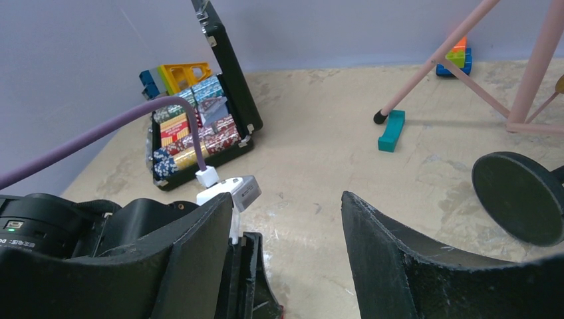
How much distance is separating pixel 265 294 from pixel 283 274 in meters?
0.078

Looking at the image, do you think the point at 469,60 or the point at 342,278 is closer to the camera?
the point at 342,278

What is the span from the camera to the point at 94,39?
0.763 m

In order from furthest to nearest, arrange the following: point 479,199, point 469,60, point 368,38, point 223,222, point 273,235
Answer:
point 368,38 → point 469,60 → point 273,235 → point 479,199 → point 223,222

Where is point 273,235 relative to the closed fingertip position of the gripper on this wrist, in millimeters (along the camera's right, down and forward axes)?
(-20, 84, 294)

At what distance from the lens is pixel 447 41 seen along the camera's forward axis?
0.356m

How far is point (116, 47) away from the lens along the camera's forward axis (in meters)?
0.818

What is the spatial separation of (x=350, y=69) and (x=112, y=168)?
60.6 centimetres

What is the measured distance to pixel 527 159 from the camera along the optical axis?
0.285m

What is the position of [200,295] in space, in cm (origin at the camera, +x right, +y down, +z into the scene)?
(-2.9, 4.4, 9.5)

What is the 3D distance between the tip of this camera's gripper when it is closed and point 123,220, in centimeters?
10.8

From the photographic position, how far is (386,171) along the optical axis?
1.491 ft

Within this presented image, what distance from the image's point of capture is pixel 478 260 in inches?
2.57

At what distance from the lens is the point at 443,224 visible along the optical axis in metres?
0.377

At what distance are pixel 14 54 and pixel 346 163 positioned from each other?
2.457 ft

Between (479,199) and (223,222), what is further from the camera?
(479,199)

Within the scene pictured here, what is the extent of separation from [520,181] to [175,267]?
344 millimetres

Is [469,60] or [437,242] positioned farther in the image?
[469,60]

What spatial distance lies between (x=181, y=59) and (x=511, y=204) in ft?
2.922

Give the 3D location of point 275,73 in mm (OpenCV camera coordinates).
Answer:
(-31, -229, 734)

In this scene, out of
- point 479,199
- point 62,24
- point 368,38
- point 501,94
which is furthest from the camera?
point 62,24

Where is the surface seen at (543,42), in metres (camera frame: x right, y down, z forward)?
(0.271, -0.128, 0.302)

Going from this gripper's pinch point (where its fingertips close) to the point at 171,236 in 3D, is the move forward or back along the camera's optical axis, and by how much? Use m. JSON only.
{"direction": "back", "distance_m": 0.061}

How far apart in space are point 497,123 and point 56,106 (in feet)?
3.069

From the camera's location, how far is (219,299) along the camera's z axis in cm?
27.0

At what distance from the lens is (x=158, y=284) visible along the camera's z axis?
64mm

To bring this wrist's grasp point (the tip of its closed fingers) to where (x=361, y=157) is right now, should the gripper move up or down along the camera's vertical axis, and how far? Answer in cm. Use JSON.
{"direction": "up", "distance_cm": 3.6}
